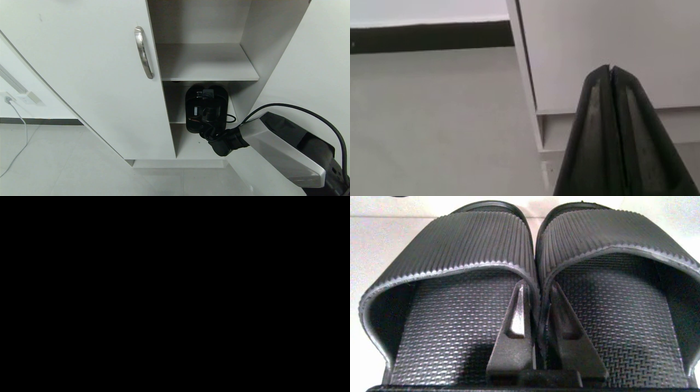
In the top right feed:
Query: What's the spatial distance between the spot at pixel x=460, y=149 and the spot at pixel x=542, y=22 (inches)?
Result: 12.4
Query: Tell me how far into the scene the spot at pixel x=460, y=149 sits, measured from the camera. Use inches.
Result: 23.6
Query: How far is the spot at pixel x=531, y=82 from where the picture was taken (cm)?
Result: 42.5
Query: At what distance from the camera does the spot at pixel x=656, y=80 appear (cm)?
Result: 41.6
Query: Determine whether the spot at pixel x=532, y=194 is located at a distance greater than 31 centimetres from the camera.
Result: yes
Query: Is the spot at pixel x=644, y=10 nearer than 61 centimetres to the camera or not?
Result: yes
